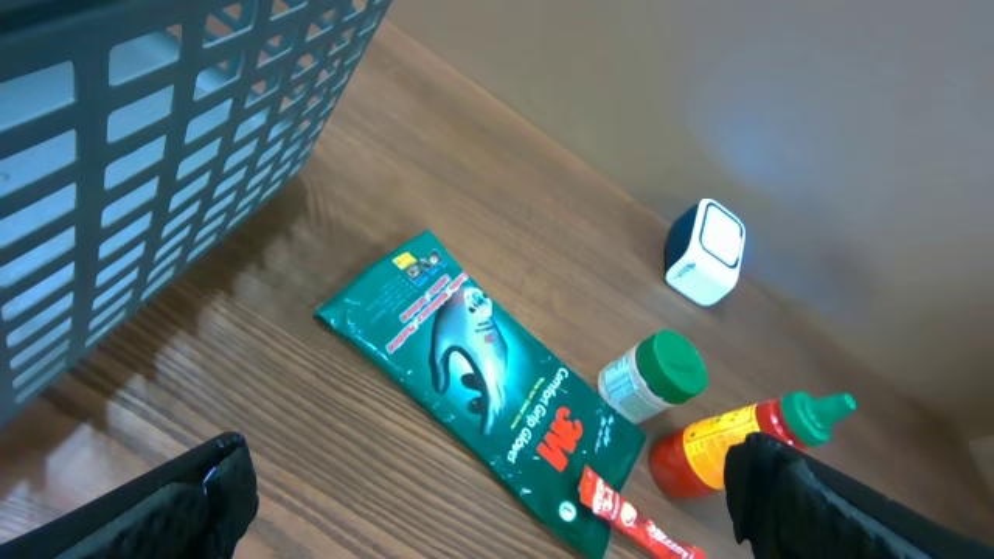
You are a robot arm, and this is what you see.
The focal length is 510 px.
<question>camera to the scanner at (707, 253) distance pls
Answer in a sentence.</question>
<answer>The scanner at (707, 253) lies at roughly 66.7 cm from the camera.</answer>
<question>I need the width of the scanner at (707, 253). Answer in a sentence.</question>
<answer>The width of the scanner at (707, 253) is 11.0 cm.</answer>
